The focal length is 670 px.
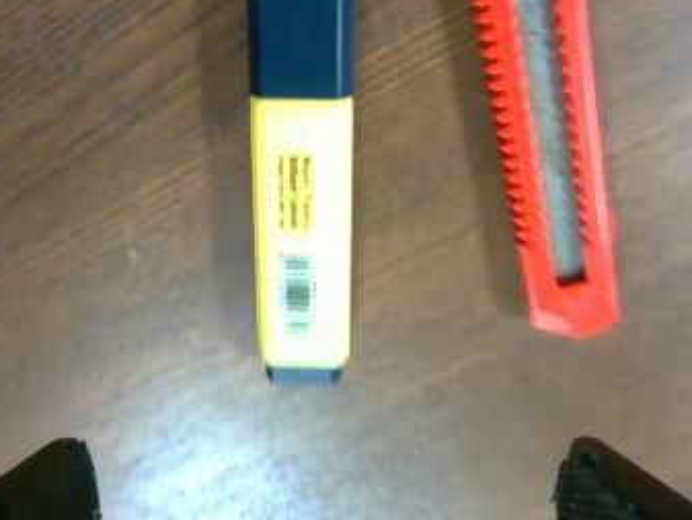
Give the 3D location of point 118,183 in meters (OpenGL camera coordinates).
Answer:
(-0.063, 0.021, -0.181)

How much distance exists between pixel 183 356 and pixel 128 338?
0.057 feet

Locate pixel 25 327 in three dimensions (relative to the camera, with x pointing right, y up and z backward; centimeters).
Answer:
(-9.7, -2.0, -20.0)

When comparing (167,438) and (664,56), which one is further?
(167,438)

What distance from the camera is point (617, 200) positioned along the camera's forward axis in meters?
0.181

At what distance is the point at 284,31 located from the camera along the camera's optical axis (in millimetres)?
148

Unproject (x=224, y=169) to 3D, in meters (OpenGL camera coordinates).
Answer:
(-0.033, 0.024, -0.179)

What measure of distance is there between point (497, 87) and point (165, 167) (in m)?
0.089

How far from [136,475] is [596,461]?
177mm

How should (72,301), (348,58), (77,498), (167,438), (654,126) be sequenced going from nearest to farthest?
1. (77,498)
2. (348,58)
3. (654,126)
4. (72,301)
5. (167,438)

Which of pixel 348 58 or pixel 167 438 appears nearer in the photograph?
pixel 348 58

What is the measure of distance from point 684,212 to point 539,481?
9.8 cm

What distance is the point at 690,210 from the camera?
18.2 centimetres

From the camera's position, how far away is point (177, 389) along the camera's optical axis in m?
0.208

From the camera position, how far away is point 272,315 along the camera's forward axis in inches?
7.10

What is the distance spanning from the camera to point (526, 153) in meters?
0.166

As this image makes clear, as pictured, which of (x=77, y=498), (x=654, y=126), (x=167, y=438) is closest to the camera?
(x=77, y=498)

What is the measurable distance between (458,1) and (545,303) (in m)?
0.083

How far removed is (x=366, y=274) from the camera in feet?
0.627

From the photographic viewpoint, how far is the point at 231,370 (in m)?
0.205

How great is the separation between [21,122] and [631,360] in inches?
7.34

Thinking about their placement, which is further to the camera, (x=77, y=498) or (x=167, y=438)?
(x=167, y=438)

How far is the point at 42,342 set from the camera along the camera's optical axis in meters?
0.202
